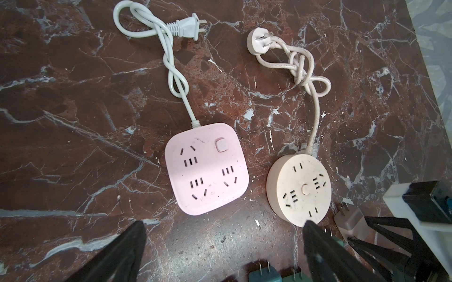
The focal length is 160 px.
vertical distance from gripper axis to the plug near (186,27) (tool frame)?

Up: 0.120 meters

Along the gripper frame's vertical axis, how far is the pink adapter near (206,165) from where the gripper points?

Down: 0.028 meters

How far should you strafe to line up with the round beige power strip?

Right: 0.113 meters

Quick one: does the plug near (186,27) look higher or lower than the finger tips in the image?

Higher

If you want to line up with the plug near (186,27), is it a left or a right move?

Left

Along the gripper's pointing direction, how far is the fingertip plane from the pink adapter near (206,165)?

0.105 meters

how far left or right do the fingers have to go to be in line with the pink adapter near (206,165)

Left: 0.022 meters

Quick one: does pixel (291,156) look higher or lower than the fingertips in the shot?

Higher

